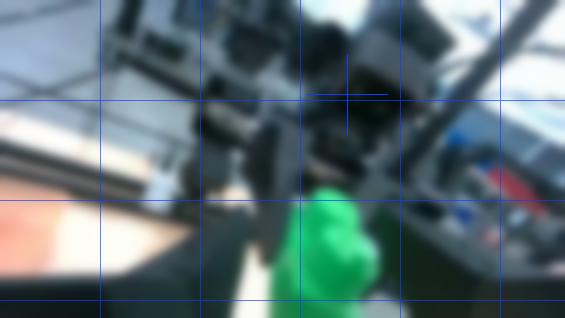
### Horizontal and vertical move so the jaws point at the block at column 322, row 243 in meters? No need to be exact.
0.00 meters right; 0.01 meters down

